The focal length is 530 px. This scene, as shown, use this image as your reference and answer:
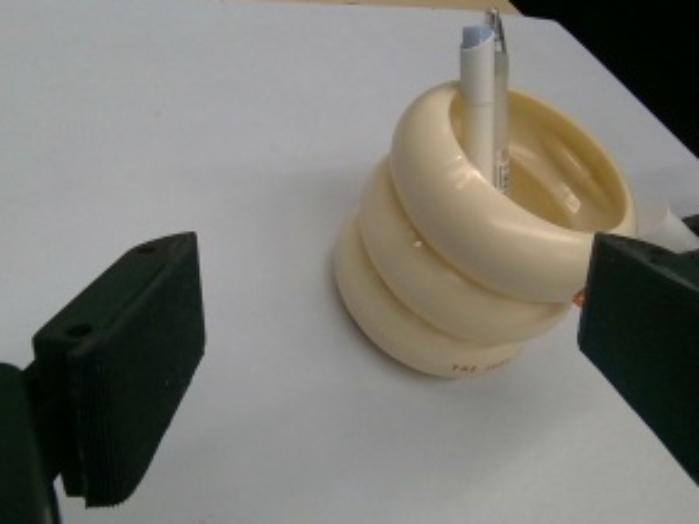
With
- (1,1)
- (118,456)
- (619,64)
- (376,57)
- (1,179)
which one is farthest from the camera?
(619,64)

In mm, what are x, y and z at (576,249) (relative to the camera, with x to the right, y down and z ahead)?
(75, -4, 173)

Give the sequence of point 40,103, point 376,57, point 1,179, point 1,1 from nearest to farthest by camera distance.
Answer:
point 1,179
point 40,103
point 1,1
point 376,57

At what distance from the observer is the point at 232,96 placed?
0.30 m

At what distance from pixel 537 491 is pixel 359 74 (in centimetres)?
27.8

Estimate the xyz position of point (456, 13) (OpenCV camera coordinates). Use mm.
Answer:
(99, -229, 482)

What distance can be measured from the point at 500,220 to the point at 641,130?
394 mm

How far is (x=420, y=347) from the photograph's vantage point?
0.22 meters

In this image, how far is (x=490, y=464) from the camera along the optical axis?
22.4 centimetres

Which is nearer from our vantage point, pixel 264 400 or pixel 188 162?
pixel 264 400

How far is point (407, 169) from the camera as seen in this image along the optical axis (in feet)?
0.61

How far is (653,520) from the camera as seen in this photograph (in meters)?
0.24

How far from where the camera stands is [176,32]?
0.32 m

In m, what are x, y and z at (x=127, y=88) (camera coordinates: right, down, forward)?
(-0.116, -0.091, 0.277)

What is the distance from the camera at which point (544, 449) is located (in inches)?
9.39

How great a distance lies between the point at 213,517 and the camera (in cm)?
17.4

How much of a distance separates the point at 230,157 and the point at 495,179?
0.14 metres

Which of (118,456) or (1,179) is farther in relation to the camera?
(1,179)

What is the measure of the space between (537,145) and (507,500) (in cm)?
15.5

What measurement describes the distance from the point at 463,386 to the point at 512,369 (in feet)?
0.11

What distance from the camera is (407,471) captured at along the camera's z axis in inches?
8.20

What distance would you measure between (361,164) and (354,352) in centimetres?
12.4
